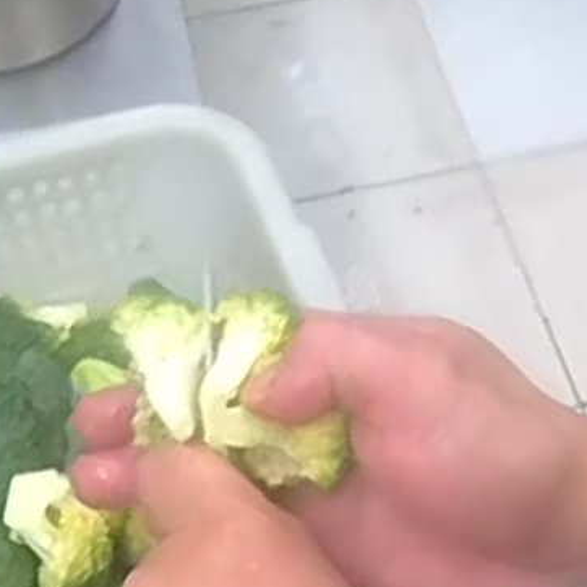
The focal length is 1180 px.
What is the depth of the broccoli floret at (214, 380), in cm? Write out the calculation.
Opposite edges: (133, 421), (344, 421)
Actual size ≈ 6.1 cm
Apparent size = 344 - 133 = 211 px
Distance = focal length · actual size / apparent size = 1180 · 6.1 / 211 = 34.1 cm
